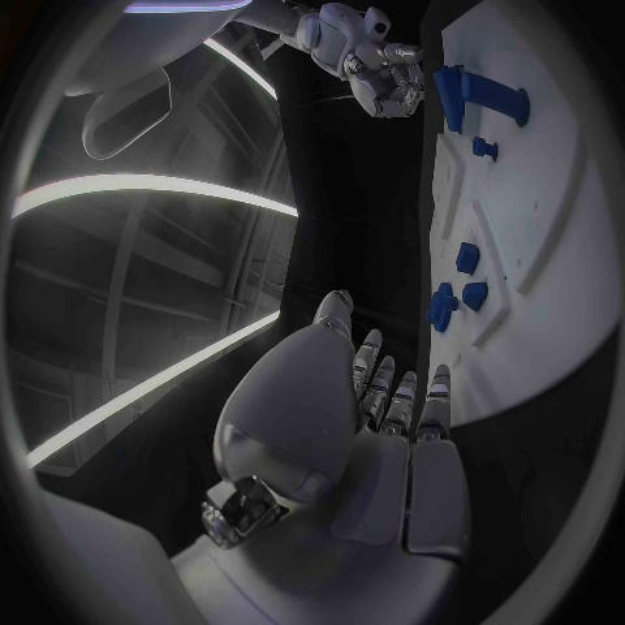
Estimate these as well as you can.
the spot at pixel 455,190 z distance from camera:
174 mm
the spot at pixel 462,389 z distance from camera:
132 mm
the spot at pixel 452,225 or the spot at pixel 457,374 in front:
the spot at pixel 457,374
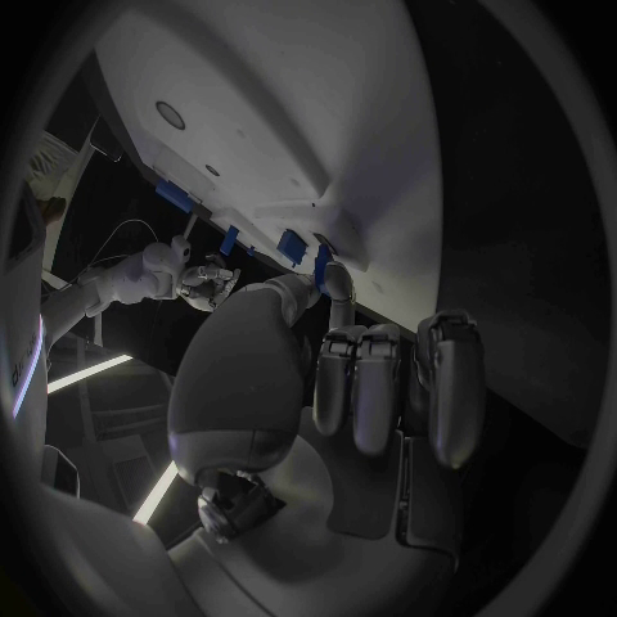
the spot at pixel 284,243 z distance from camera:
140 mm
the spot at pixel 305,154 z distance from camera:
63 mm
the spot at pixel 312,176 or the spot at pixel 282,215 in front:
the spot at pixel 312,176
